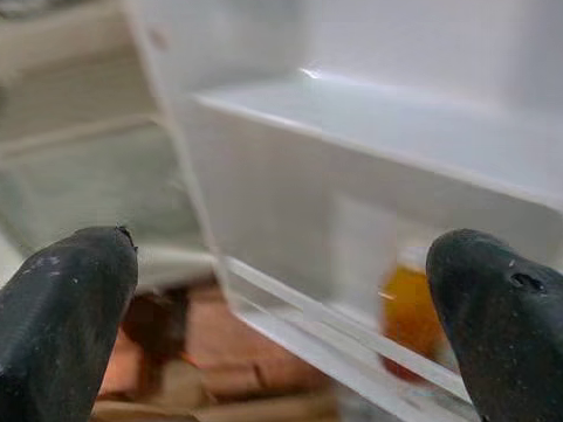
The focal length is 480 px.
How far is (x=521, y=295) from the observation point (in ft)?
0.241

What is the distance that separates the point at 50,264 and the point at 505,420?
0.077m

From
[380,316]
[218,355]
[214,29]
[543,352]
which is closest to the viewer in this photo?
[543,352]

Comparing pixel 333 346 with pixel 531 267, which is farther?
pixel 333 346

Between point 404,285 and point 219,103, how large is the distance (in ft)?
0.844

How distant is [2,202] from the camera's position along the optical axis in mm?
574

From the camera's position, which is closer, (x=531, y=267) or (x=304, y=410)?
(x=531, y=267)

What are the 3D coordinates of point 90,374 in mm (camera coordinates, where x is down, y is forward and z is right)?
(27, 74, -31)

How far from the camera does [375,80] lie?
380 millimetres

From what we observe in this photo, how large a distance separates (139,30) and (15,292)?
349 millimetres

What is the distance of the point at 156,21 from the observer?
0.373 meters

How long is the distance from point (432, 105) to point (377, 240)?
0.191 m

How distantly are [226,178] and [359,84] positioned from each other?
0.561 ft

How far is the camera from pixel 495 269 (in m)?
0.082

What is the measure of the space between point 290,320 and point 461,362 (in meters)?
0.505

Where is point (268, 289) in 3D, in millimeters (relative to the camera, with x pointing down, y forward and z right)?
(96, 569, -16)

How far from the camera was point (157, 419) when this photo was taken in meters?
0.836

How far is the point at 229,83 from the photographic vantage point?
0.424 m

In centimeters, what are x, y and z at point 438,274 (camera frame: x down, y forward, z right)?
(1.3, 10.0, 3.3)

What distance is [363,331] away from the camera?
1.753 feet

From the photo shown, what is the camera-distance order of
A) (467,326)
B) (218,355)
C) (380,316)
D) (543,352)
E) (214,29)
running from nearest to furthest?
(543,352), (467,326), (214,29), (380,316), (218,355)

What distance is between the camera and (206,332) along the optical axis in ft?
2.554

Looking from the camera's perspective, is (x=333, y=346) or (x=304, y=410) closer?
(x=333, y=346)
